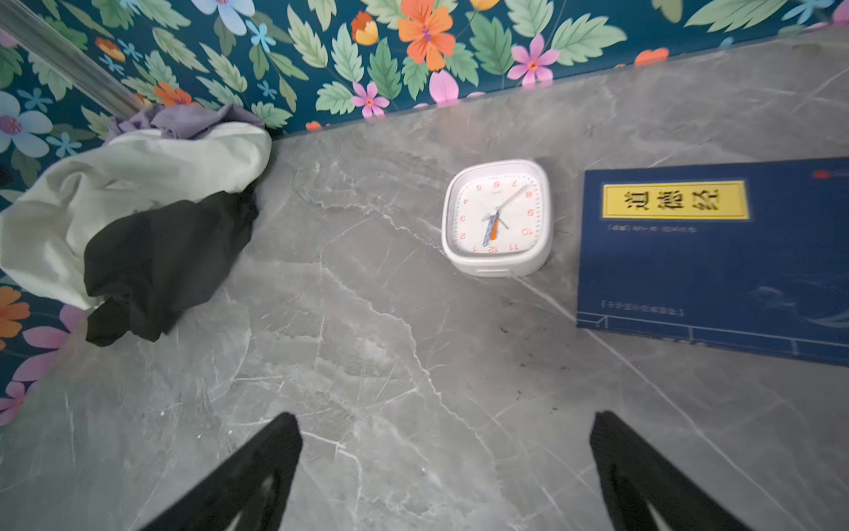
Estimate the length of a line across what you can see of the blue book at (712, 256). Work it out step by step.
Actual size ≈ 12.8 cm
Endpoints: (712, 165), (712, 346)
Size in pixels = 346 - 165 = 181 px
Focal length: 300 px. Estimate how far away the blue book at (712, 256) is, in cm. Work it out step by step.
Depth = focal length * actual size / size in pixels = 300 * 12.8 / 181 = 21.2 cm
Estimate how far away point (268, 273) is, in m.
0.367
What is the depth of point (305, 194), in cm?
41.8
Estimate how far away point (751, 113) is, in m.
0.252
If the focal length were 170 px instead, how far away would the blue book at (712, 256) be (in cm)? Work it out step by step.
Depth = focal length * actual size / size in pixels = 170 * 12.8 / 181 = 12.0 cm
